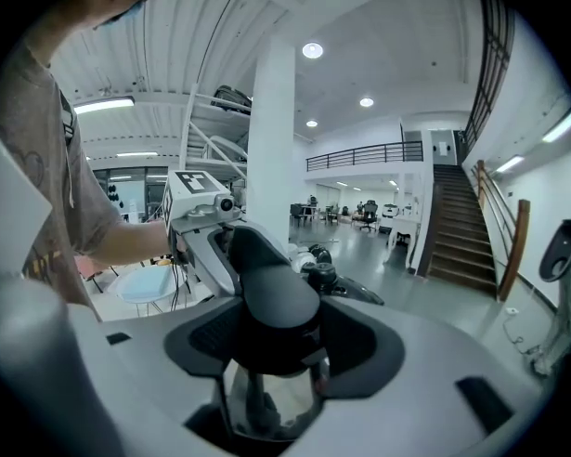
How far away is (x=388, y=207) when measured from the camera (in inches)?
169.55

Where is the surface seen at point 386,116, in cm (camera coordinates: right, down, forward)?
(432.7, -472.3, 423.1)

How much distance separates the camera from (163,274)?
2.390ft

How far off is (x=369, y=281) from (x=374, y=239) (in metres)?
2.555

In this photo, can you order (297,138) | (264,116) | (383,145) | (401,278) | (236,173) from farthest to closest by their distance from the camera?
1. (297,138)
2. (383,145)
3. (401,278)
4. (236,173)
5. (264,116)

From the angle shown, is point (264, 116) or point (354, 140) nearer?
point (264, 116)

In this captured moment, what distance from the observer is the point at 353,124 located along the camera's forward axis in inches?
210.75

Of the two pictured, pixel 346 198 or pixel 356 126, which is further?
pixel 346 198

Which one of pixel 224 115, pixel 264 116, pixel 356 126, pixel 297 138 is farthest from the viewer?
pixel 297 138

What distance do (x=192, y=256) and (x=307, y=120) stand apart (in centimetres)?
772.0

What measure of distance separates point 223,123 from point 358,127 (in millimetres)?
6908

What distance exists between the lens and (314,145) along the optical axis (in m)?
7.099

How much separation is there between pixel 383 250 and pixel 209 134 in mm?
3598

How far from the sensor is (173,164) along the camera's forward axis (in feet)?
13.157

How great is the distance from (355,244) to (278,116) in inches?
120.33

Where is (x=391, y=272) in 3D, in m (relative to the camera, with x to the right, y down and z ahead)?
(1.549, 0.644, 1.730)

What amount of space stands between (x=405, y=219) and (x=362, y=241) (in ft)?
5.407

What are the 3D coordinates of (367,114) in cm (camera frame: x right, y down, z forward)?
(354.6, -487.2, 454.3)

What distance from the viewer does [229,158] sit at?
3.431 ft

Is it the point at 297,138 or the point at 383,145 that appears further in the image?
the point at 297,138

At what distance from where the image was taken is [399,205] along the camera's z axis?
14.655 feet

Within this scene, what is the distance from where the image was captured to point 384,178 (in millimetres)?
5332

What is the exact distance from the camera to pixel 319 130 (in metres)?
6.400
